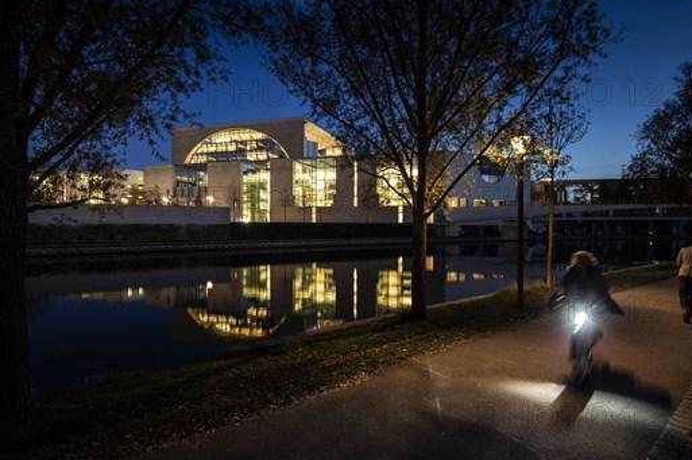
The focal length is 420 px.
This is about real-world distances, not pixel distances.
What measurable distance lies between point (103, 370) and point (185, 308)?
237 inches

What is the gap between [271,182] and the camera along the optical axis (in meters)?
77.2

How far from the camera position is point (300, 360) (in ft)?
22.6

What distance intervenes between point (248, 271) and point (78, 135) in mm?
19830

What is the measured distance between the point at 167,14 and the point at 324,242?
43078 millimetres

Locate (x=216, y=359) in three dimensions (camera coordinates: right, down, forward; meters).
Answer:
(-2.25, 2.25, 7.20)

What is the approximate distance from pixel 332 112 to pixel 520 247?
727cm

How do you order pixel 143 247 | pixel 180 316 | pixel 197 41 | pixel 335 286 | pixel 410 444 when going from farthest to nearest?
pixel 143 247 → pixel 335 286 → pixel 180 316 → pixel 197 41 → pixel 410 444

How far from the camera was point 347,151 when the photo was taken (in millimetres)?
11993

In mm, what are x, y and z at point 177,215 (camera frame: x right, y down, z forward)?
(-20678, -1802, 51112)

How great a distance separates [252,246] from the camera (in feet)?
133

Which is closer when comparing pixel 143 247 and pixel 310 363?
pixel 310 363

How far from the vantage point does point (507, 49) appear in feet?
31.4

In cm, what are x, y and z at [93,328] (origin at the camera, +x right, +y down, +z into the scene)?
(-685, 267, 1123)

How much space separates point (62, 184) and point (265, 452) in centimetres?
507

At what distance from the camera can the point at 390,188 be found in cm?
1103

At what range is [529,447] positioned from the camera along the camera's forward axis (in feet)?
13.5

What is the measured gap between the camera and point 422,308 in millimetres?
10053

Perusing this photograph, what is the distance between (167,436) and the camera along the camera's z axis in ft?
14.0

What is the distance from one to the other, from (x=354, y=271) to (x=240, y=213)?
5493cm

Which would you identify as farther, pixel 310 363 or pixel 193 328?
pixel 193 328

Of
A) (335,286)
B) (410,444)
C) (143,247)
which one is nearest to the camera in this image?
(410,444)

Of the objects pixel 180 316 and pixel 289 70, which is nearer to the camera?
pixel 289 70
